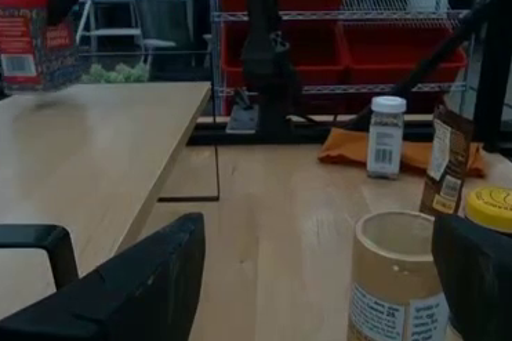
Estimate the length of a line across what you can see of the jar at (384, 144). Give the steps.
Physical size ≈ 10.9 cm
Endpoints: (382, 176), (389, 97)
Size in the image = sqrt((389 - 382)^2 + (176 - 97)^2) = 79 px
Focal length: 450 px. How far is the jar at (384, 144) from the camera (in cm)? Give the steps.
Depth = focal length * physical size / size in the image = 450 * 10.9 / 79 = 62.1 cm
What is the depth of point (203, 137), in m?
0.758
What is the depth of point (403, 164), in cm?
65.9
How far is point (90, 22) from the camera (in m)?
4.771
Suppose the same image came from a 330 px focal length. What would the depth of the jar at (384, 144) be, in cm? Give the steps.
Depth = focal length * physical size / size in the image = 330 * 10.9 / 79 = 45.5 cm
